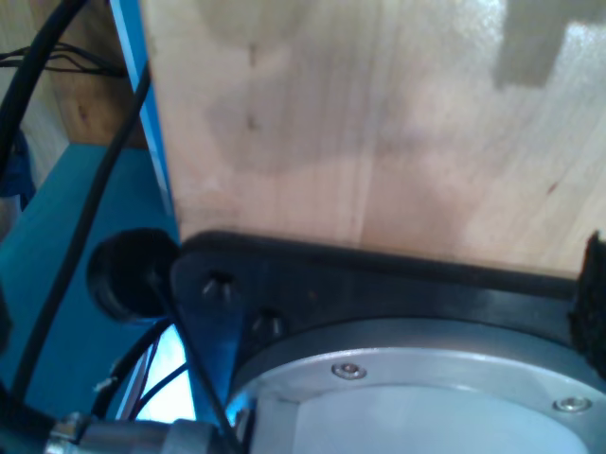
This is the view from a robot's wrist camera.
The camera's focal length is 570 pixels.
Question: Depth to the spot at <80, 130>, please.
Answer: 1.364 m

Question: what depth is the spot at <563, 386> at
Answer: 0.136 m

Question: Can you tell how much farther the camera is from the spot at <156, 281> than from the spot at <526, 173>?
Answer: 0.035 m

Question: Compute the depth of the spot at <93, 350> in camera coordinates.
Answer: 0.957 m

Question: closer to camera: the spot at <435, 323> or the spot at <84, 165>?
Answer: The spot at <435, 323>

Question: The spot at <526, 173> and the spot at <80, 130>: distance?
Answer: 1.391 m

